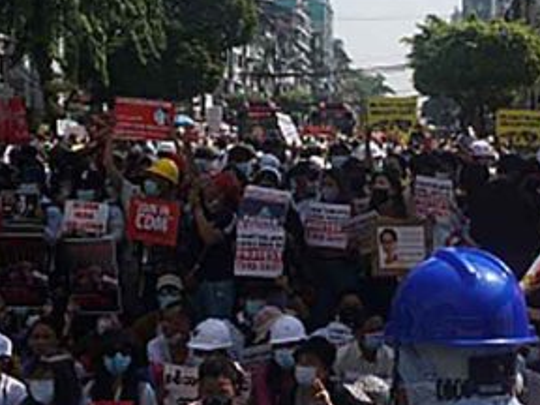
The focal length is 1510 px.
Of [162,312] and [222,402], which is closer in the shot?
[222,402]

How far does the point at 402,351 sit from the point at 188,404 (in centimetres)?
684

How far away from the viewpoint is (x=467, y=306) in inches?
108

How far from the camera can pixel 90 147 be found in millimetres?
16323

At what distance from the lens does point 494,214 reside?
12.8 metres

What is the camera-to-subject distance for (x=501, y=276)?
2.81m

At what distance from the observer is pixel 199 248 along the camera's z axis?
41.5 feet

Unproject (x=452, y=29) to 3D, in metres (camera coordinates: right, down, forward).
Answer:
(9.17, -8.72, 75.86)

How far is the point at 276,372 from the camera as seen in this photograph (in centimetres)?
969

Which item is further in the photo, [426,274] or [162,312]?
[162,312]

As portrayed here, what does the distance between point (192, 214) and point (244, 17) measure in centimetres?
6571

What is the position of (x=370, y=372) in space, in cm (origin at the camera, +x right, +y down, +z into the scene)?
(67, 113, 1005)

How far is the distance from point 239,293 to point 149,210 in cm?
108

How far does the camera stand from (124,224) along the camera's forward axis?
13.2 metres

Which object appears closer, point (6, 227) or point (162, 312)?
point (162, 312)

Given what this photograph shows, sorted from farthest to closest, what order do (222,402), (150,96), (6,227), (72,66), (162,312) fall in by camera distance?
(150,96), (72,66), (6,227), (162,312), (222,402)

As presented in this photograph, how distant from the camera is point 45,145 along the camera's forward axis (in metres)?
24.3

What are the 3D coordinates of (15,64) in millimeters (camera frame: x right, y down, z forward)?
(-7604, -4133, 46736)

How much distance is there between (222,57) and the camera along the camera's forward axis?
76731 millimetres

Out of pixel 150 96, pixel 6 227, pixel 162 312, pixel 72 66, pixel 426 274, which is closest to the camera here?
pixel 426 274

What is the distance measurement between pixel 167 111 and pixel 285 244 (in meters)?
4.80

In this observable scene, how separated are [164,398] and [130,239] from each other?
323cm

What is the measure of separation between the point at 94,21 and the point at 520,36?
110 feet
